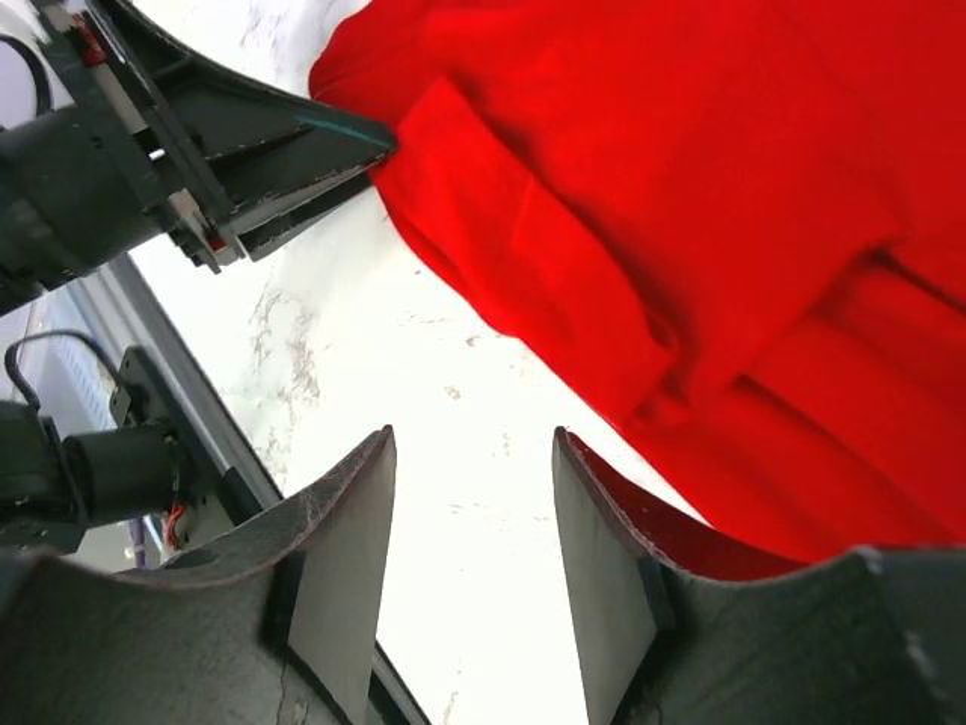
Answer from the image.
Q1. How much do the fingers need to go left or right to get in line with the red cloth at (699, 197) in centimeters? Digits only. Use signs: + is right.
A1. 7.5

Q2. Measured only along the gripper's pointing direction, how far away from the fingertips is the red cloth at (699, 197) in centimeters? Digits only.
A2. 8.6

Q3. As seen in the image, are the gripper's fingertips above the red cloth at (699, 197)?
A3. no

